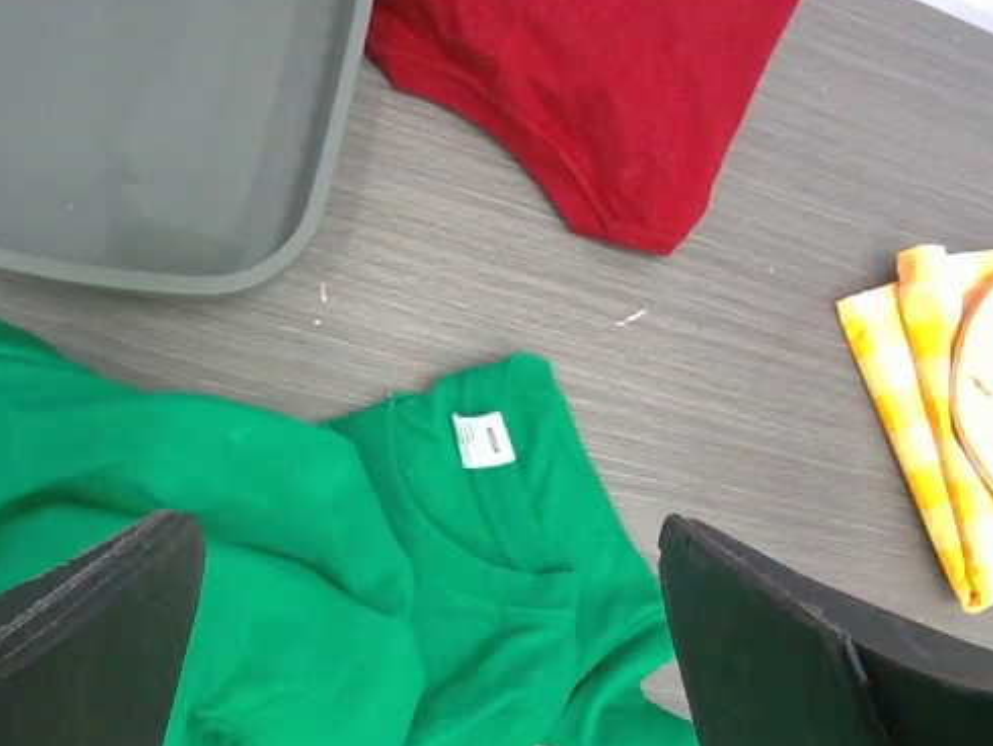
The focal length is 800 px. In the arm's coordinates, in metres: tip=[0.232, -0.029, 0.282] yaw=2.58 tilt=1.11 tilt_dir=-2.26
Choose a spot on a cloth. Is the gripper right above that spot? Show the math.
Cloth: at (610, 57)
Going straight down, the gripper lands at: (315, 575)
Error right in the image ≈ 0.155 m
Error up in the image ≈ 0.290 m
Image right, in the arm's axes = (cos(yaw), sin(yaw)) = (cos(2.58), sin(2.58)) = (-0.846, 0.533)
Image up, in the arm's axes = (-sin(yaw), cos(yaw)) = (-0.533, -0.846)
Move = error right × image right + error up × image up = 0.155 × (-0.846, 0.533) + 0.290 × (-0.533, -0.846) = (-0.286, -0.163) m
Target = tip + move = (0.232, -0.029) + (-0.286, -0.163) = (-0.054, -0.192) m
Length of the move = √((-0.286)² + (-0.163)²) = 0.329 m
Lined up (within 0.02 m)? 0.329 ≥ 0.02, so no
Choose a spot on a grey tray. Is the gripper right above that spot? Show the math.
Grey tray: at (84, 112)
Going straight down, the gripper lands at: (315, 575)
Error right in the image ≈ -0.125 m
Error up in the image ≈ 0.242 m
Image right, in the arm's axes = (cos(yaw), sin(yaw)) = (cos(2.58), sin(2.58)) = (-0.846, 0.533)
Image up, in the arm's axes = (-sin(yaw), cos(yaw)) = (-0.533, -0.846)
Move = error right × image right + error up × image up = -0.125 × (-0.846, 0.533) + 0.242 × (-0.533, -0.846) = (-0.023, -0.271) m
Target = tip + move = (0.232, -0.029) + (-0.023, -0.271) = (0.209, -0.300) m
Length of the move = √((-0.023)² + (-0.271)²) = 0.272 m
Lined up (within 0.02 m)? 0.272 ≥ 0.02, so no
